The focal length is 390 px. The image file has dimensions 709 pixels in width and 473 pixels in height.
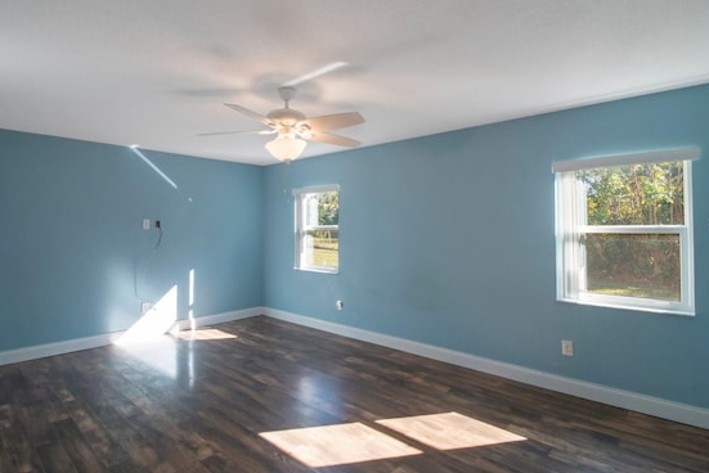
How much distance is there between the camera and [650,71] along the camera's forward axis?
2498mm

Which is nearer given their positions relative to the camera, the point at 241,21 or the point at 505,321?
the point at 241,21

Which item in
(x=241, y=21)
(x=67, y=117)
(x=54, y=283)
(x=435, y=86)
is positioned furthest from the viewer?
(x=54, y=283)

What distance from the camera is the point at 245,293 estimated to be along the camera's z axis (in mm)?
5908

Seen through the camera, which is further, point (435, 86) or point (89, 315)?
point (89, 315)

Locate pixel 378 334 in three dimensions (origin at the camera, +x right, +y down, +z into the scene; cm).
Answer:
(28, 115, 462)

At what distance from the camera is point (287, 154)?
2.71 m

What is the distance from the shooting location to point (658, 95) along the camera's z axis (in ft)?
9.36

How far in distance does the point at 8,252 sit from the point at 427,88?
4.37m

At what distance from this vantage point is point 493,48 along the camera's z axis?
7.07ft

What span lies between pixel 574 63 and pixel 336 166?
3116 millimetres

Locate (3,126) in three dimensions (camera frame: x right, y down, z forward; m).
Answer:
(-3.50, -1.10, 3.74)

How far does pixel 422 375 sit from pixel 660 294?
6.53 ft

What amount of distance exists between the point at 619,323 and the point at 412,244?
6.40ft

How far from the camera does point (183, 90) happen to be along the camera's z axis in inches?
108

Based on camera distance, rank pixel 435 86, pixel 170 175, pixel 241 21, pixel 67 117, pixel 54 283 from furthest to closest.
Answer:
pixel 170 175 > pixel 54 283 > pixel 67 117 > pixel 435 86 > pixel 241 21

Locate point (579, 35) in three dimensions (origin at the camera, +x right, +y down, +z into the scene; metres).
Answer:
(1.18, -1.05, 2.02)

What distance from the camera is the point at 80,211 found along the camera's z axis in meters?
4.31

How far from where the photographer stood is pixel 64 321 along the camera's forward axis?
4.22m

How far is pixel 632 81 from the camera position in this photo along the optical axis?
267 centimetres

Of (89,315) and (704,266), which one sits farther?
(89,315)

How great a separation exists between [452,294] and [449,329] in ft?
1.17

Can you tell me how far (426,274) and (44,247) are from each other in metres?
4.09
